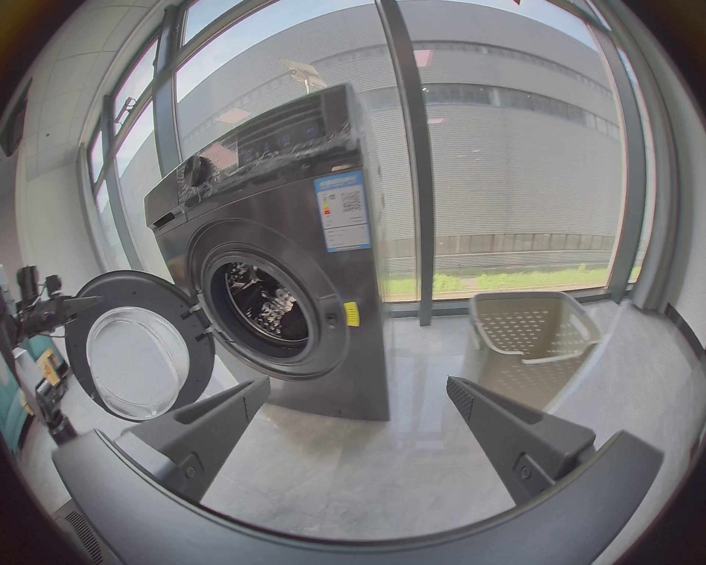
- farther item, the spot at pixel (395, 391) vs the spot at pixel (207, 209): the spot at pixel (395, 391)
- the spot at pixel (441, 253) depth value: 86.9 centimetres
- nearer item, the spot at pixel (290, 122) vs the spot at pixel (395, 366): the spot at pixel (290, 122)
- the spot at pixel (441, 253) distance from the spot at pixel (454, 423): 71.7 centimetres
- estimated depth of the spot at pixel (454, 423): 49.1 centimetres
